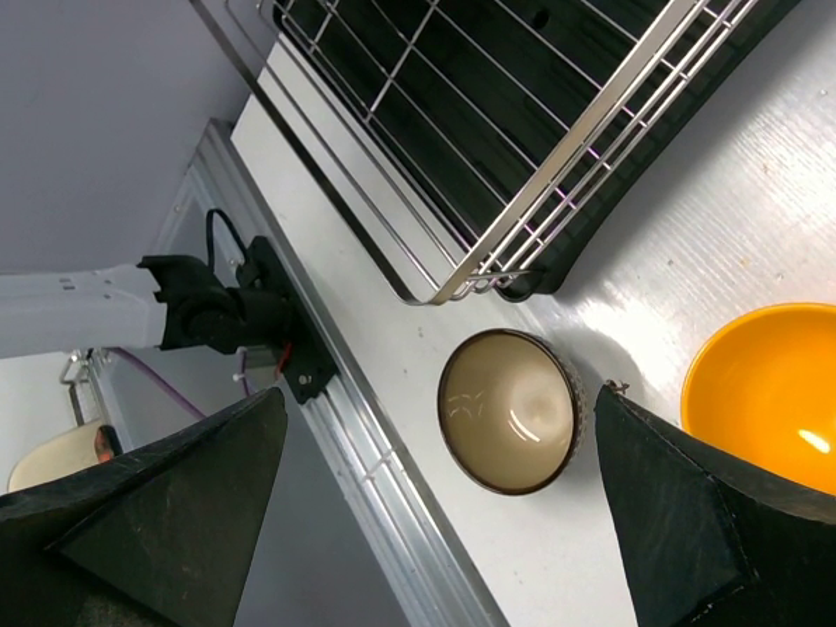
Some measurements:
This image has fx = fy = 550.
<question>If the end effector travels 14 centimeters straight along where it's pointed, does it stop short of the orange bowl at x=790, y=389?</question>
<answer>No</answer>
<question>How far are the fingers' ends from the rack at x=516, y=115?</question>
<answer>30.5 centimeters</answer>
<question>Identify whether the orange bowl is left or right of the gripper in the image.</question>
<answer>Right</answer>
